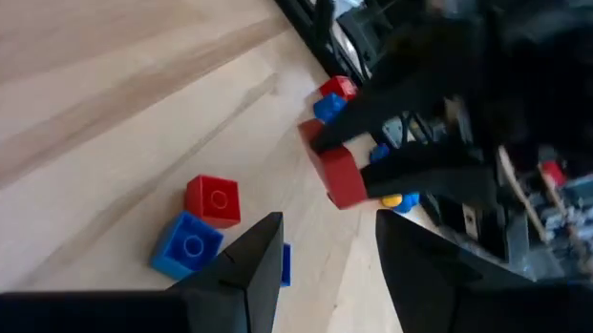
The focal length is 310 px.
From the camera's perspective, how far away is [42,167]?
0.164 m

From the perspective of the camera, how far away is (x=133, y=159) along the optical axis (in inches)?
7.99

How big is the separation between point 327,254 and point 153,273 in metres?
0.176

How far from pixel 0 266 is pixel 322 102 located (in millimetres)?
343

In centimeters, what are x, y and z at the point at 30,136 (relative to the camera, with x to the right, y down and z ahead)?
(-14.4, -1.6, 16.5)

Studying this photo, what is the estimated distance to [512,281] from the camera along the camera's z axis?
60 millimetres

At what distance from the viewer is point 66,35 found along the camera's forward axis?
0.665 ft

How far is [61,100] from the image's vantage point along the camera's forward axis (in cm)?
18.4

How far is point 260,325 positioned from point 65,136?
0.573 feet

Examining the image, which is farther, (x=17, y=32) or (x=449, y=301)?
(x=17, y=32)

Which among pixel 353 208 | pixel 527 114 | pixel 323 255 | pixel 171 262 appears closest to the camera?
pixel 527 114

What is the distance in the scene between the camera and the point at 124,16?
0.244m

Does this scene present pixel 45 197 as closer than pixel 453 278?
No

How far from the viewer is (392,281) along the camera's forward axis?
0.081 m

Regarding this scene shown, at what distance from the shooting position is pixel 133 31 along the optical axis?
0.800 feet

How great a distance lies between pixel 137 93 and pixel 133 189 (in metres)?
0.074

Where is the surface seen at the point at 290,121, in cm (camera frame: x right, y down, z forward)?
(-0.7, -5.2, 36.1)

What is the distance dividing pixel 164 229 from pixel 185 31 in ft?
0.628

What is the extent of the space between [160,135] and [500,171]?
21.6cm

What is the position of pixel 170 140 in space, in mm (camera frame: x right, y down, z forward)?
(-94, -19, 230)

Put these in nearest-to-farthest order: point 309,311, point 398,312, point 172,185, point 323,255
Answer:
point 398,312
point 172,185
point 309,311
point 323,255

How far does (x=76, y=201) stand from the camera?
170 millimetres
